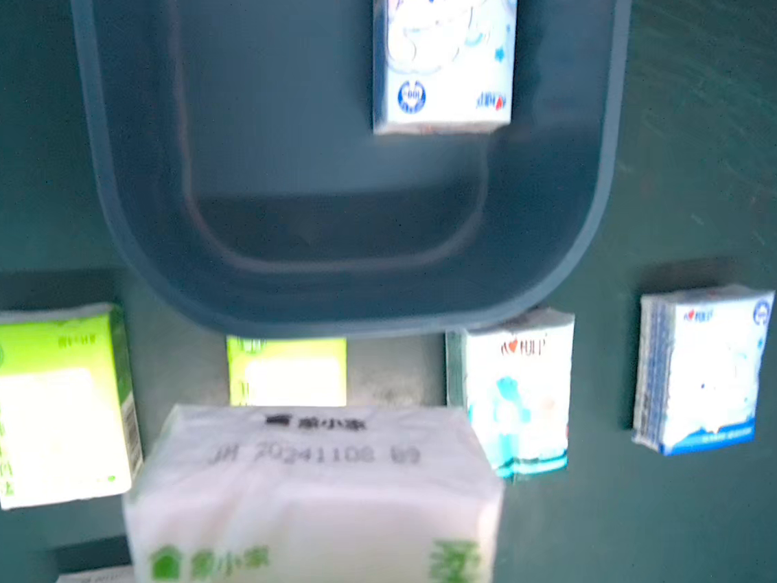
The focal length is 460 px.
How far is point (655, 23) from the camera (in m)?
0.208
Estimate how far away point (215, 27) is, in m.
0.183
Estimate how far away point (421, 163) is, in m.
0.203
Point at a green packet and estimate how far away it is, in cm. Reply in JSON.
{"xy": [51, 357], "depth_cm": 17.8}
